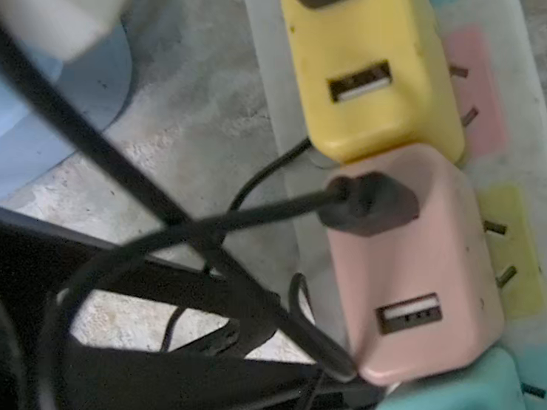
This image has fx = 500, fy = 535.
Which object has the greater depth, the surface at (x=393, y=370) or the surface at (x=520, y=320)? the surface at (x=520, y=320)
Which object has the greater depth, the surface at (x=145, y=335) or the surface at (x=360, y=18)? the surface at (x=145, y=335)
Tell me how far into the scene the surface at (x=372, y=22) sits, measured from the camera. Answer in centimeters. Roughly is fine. about 10 cm
